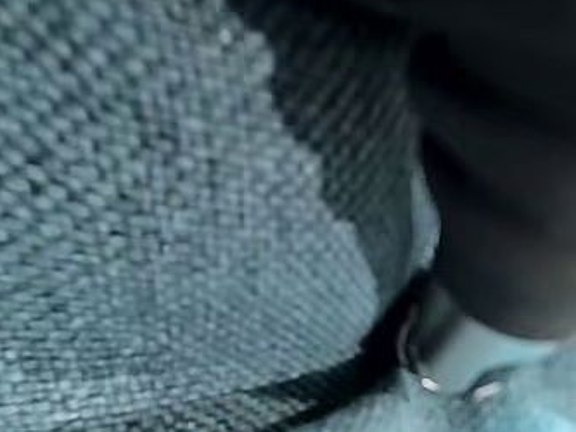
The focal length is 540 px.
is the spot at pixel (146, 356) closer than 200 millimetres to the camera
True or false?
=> True.
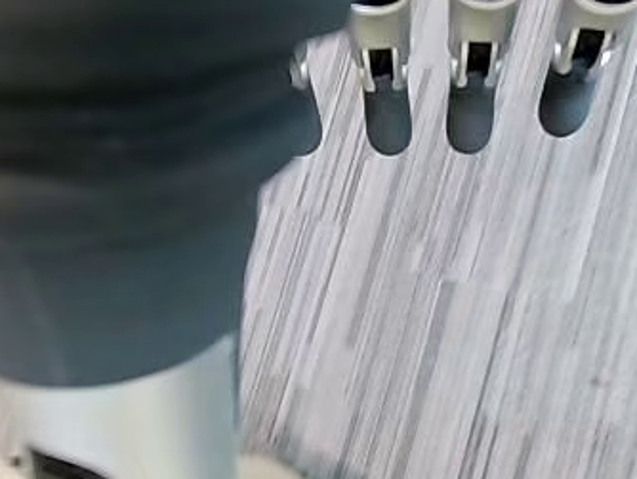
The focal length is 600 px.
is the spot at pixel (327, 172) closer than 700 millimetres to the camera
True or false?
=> False.
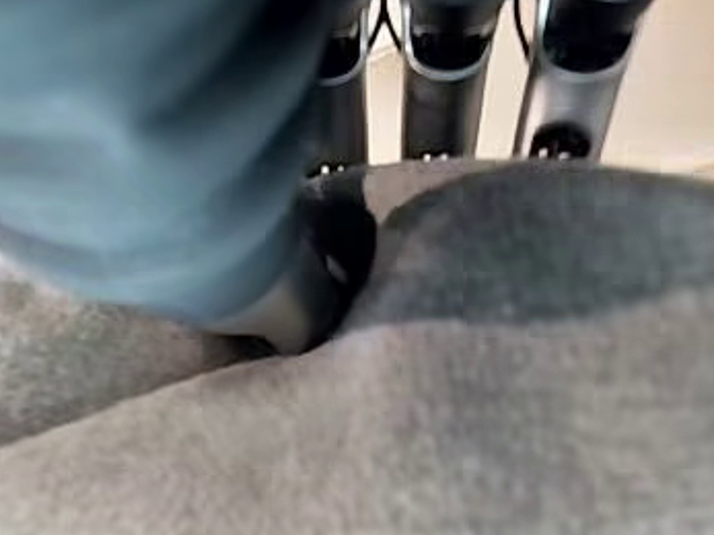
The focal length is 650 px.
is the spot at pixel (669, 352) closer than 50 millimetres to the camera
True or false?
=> False.
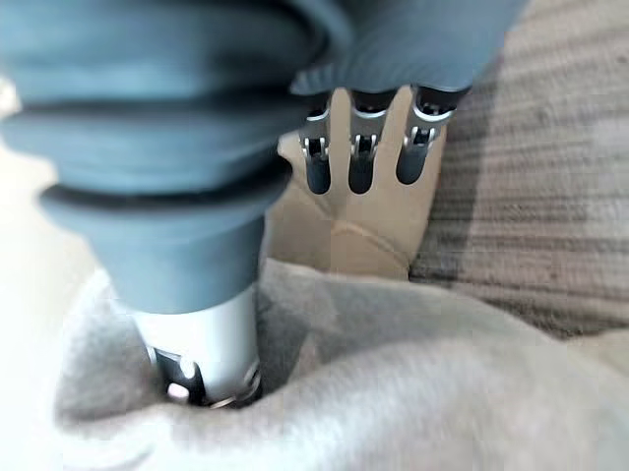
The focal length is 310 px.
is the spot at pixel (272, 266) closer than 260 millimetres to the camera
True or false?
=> True.
